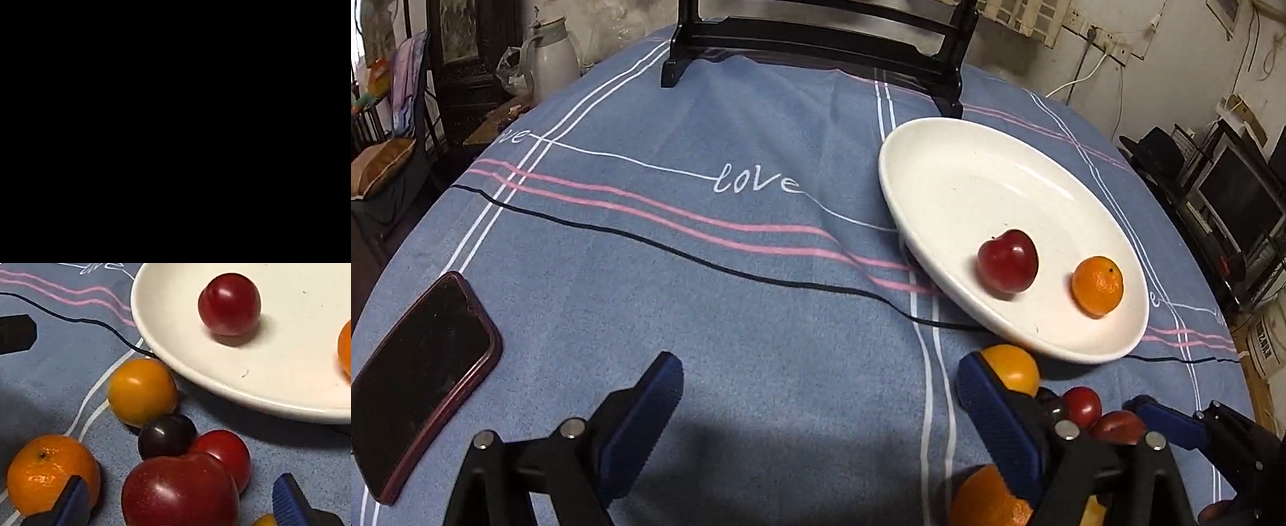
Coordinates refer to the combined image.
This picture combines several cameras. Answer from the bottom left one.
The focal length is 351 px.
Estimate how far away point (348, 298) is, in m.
0.233
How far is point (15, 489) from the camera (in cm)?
14.2
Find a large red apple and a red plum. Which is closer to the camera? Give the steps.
Large red apple: pixel (181, 510), depth ≈ 10.7 cm
Red plum: pixel (230, 303), depth ≈ 19.7 cm
Comparison: 10.7 < 19.7
Closer: large red apple
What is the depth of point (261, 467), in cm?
16.4
